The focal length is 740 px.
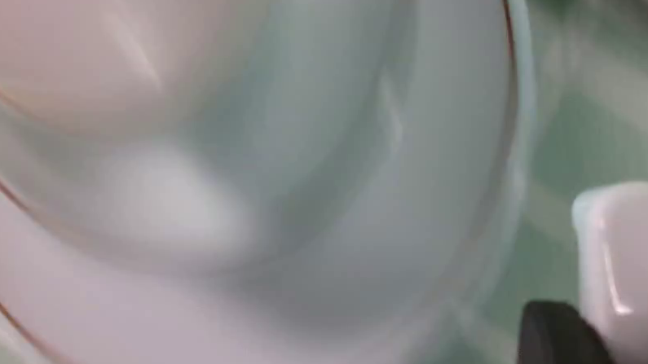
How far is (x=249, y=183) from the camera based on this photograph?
211mm

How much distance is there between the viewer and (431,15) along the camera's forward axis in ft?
0.649

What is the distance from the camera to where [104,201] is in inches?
8.54

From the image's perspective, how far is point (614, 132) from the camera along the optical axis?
0.208 m

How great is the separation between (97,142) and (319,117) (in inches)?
2.54

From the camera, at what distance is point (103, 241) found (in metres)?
0.216

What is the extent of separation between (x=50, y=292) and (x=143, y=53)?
7.3 cm

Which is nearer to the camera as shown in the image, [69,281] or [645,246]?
[645,246]

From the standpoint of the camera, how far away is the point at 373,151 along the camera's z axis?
206mm

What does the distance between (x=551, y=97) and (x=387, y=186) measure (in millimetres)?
54

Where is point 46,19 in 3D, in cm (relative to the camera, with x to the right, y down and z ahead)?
(-7.8, -4.6, 21.1)

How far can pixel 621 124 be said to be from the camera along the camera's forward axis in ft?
0.680

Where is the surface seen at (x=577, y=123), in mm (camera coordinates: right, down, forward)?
(72, -17, 208)

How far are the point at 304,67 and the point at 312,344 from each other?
76 mm

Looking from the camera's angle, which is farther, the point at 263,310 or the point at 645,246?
the point at 263,310

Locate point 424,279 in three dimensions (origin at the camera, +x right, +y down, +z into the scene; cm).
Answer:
(2.7, 2.6, 19.6)

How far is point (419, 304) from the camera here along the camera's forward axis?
0.202m

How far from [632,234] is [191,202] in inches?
5.21

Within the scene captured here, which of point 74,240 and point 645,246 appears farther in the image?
point 74,240

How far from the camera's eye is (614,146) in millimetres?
208

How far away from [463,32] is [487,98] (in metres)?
0.019
